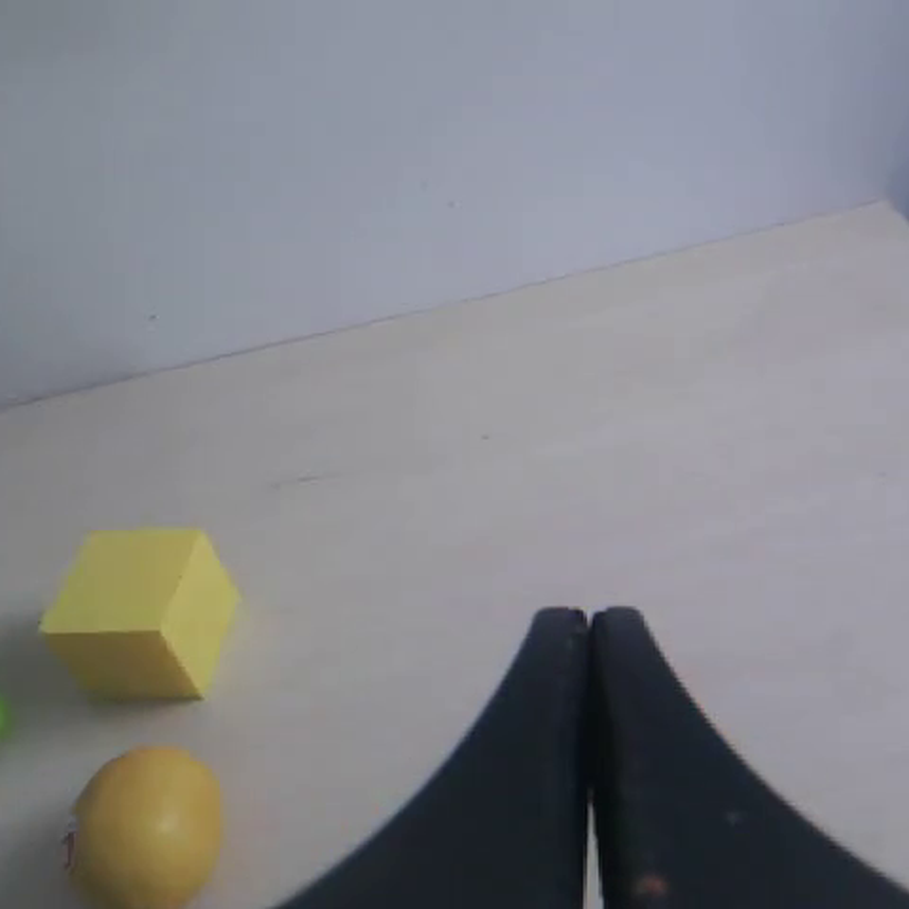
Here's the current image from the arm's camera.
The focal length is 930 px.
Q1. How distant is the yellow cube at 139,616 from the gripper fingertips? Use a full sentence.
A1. The yellow cube at 139,616 sits 378 millimeters from the gripper's fingertips.

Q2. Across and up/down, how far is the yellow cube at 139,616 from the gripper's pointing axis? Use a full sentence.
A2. The in-plane displacement from the gripper axis to the yellow cube at 139,616 amounts to 201 millimeters left and 163 millimeters down.

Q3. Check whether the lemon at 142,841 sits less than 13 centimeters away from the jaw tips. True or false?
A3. false

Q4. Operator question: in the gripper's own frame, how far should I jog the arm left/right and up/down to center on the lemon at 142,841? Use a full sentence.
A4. To line the gripper up with the lemon at 142,841 in its own frame, it should move 168 millimeters left and 206 millimeters down.

